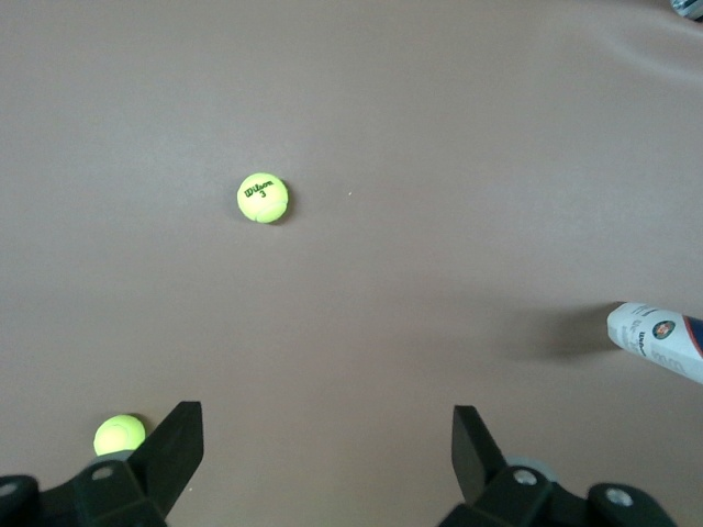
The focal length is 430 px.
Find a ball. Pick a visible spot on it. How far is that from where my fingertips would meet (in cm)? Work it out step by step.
Where the fingertips would meet: at (328, 429), depth ~ 16.4 cm
Ball: at (261, 197), depth ~ 56.9 cm
Ahead = object depth - fingertip depth = 56.9 - 16.4 = 40.5 cm
Right of the fingertips ~ -11.4 cm
Down from the fingertips ~ -15.7 cm
Distance = sqrt(ahead**2 + right**2 + down**2) = sqrt(40.5**2 + (-11.4)**2 + (-15.7)**2) = 44.9 cm
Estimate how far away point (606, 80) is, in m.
0.617
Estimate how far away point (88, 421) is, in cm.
66.2
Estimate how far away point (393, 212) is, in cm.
63.4
